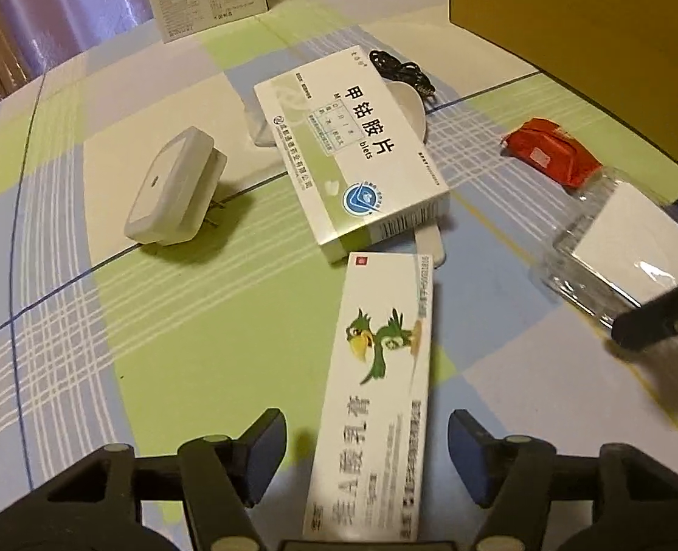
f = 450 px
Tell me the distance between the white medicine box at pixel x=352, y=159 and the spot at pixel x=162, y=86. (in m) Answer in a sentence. The distance from the white medicine box at pixel x=352, y=159 to the spot at pixel x=162, y=86 is 0.269 m.
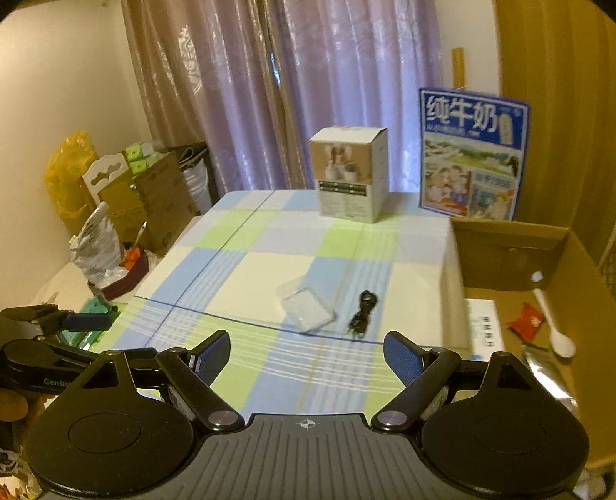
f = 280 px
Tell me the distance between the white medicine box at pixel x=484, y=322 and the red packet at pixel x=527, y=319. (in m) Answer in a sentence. The distance from the white medicine box at pixel x=484, y=322 to the red packet at pixel x=527, y=319 is 0.081 m.
